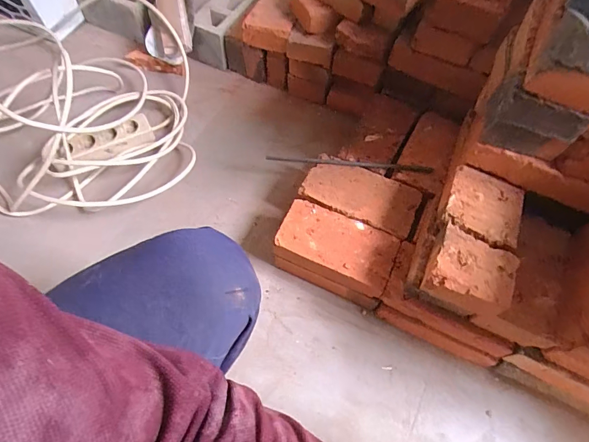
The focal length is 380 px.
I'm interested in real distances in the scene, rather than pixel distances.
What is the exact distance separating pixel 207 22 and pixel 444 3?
0.506 meters

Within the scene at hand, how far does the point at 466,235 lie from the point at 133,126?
65.7 cm

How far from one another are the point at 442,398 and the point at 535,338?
17.5 cm

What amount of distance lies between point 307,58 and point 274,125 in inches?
6.16

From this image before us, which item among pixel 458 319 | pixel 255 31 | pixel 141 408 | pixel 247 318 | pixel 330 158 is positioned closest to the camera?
pixel 141 408

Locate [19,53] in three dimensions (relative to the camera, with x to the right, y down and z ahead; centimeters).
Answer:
(-63.3, -38.4, 85.2)

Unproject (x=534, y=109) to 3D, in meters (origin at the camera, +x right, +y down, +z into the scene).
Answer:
(0.281, -0.130, 0.456)

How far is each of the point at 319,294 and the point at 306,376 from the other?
137 millimetres

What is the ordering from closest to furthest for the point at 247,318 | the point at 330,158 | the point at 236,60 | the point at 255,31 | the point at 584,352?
the point at 247,318 → the point at 584,352 → the point at 330,158 → the point at 255,31 → the point at 236,60

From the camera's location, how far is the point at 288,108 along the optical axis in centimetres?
89.1

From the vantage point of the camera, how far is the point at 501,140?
0.527 m

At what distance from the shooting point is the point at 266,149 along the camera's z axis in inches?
32.17

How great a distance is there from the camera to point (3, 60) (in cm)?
85.9

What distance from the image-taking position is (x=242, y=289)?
0.292 m

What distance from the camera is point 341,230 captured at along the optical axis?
0.628 meters

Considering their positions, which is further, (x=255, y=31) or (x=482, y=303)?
(x=255, y=31)

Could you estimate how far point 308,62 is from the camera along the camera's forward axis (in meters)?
0.825

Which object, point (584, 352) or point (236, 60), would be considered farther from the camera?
point (236, 60)

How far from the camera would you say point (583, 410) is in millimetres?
586

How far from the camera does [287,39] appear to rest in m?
0.779

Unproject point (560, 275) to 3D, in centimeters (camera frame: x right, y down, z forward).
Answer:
(37.3, 7.7, 54.6)

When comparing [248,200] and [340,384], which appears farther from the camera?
[248,200]

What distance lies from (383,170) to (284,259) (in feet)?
0.793
